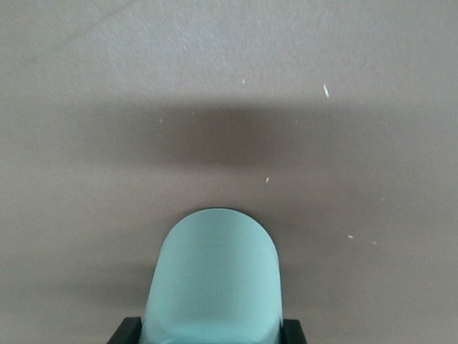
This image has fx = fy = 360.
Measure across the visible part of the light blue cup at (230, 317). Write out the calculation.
Physical span: about 5.4 cm
Opposite edges: (144, 317), (281, 317)
Span in the image = 281 - 144 = 137 px
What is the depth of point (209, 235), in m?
0.170
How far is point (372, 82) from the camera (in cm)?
17.1
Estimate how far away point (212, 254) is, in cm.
15.7
